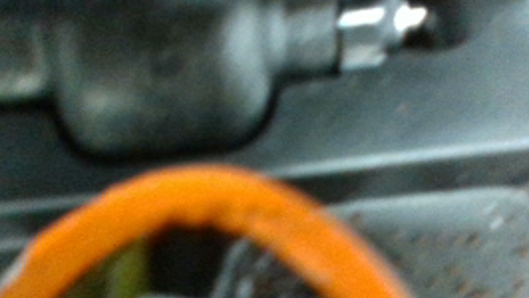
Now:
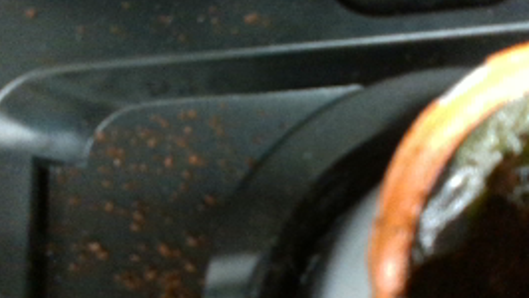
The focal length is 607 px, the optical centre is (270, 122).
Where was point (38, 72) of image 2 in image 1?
out of view
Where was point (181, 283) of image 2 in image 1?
out of view
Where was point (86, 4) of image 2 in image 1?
out of view
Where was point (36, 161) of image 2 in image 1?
out of view
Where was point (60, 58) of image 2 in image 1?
out of view
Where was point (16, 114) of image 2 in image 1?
out of view
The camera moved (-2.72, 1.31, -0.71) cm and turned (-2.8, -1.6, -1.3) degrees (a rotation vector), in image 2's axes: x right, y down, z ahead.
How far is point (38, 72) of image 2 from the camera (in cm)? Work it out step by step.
Match in image 1: out of view, so can't triangulate
Estimated depth ≈ 6.8 cm
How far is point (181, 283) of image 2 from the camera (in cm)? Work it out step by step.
Match in image 1: out of view, so can't triangulate
Estimated depth ≈ 7.0 cm
